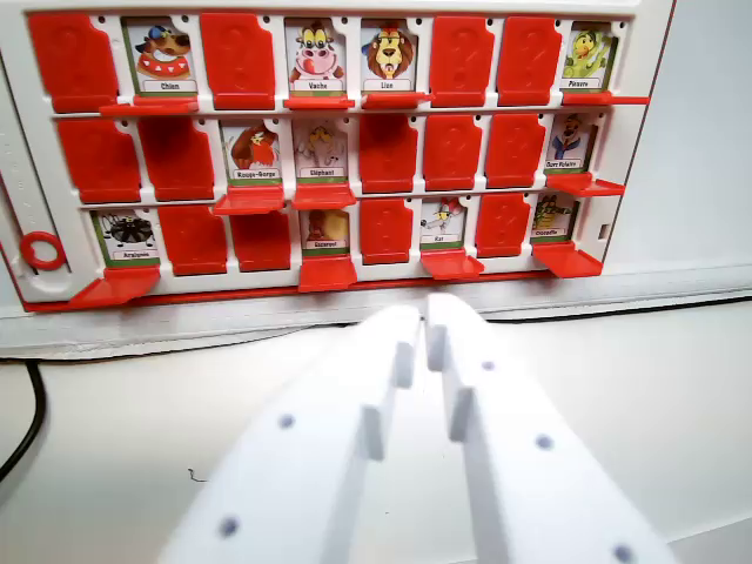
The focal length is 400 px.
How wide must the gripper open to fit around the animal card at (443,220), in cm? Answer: 2.4 centimetres
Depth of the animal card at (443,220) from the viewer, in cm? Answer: 21.9 centimetres
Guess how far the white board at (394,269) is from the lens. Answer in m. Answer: 0.224 metres
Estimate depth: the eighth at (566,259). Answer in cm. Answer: 22.3 centimetres
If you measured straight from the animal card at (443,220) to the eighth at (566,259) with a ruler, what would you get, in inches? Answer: 2.8 inches
